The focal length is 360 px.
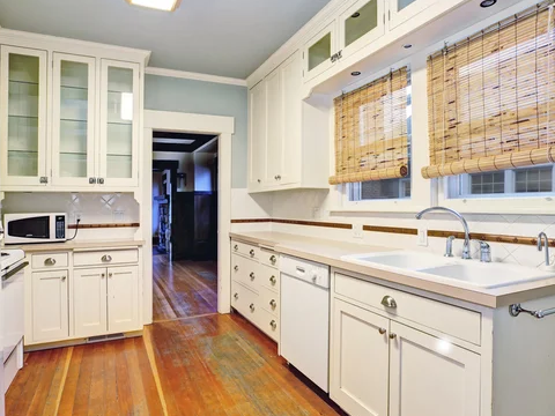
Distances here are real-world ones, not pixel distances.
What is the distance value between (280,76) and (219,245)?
188 cm

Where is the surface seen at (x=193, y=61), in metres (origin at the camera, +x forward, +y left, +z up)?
(3.44, 0.82, 1.43)

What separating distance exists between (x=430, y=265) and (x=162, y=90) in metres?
3.02

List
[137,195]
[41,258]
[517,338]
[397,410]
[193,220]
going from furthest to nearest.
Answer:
[193,220] → [137,195] → [41,258] → [397,410] → [517,338]

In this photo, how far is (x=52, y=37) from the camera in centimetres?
290

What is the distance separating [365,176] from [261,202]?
1.73 metres

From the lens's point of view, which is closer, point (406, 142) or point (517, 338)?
point (517, 338)

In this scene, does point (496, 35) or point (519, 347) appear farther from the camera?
point (496, 35)

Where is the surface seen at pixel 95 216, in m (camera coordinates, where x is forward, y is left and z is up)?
(3.38, 1.77, -0.08)

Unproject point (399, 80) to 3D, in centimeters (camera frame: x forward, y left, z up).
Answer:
(238, -79, 83)

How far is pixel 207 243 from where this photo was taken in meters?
7.83

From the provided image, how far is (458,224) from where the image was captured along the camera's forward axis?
202cm

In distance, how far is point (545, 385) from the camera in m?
1.42

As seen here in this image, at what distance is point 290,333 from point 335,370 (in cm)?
50

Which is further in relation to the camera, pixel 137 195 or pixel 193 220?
pixel 193 220

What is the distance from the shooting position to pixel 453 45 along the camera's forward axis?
6.57 ft

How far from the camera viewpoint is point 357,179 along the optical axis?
8.78 ft

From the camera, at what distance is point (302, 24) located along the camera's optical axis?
279 centimetres

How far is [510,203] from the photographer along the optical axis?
5.82 ft

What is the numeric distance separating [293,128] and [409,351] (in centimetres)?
202

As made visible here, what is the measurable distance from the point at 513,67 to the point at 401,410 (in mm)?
1637

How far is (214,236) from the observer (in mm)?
7918

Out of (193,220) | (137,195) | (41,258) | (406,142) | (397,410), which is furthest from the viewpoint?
(193,220)
